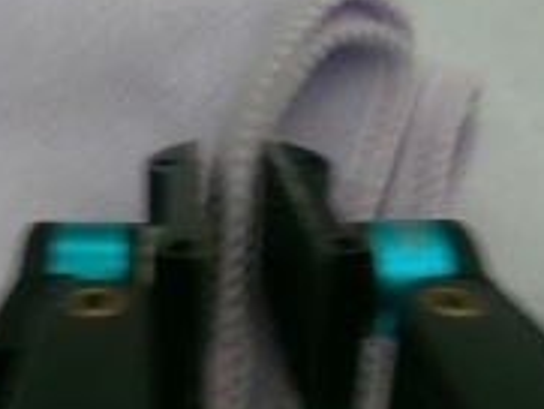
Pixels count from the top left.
Along the camera's viewing axis, the spot at pixel (151, 305) is 73 mm out.
The depth of the spot at pixel (169, 190) is 91 mm.
Comparing the spot at pixel (127, 353) and the spot at pixel (256, 332), the smaller distance from the camera belongs to the spot at pixel (127, 353).
